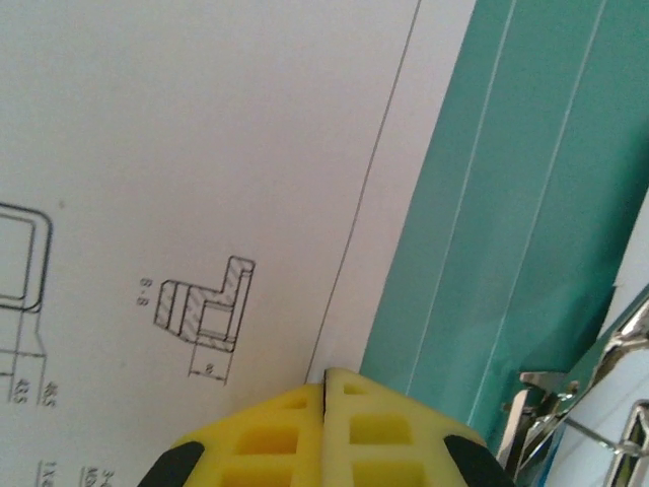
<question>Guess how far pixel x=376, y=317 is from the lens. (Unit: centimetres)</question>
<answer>9.3 cm.</answer>
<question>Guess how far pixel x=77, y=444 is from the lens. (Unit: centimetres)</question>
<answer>8.4 cm.</answer>
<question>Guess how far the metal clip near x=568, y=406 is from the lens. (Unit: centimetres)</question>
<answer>10.5 cm.</answer>
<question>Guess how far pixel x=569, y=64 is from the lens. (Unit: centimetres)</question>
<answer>9.0 cm.</answer>
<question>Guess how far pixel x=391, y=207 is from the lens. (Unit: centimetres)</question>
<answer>8.5 cm.</answer>
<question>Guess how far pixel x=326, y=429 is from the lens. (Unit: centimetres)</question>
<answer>6.4 cm.</answer>
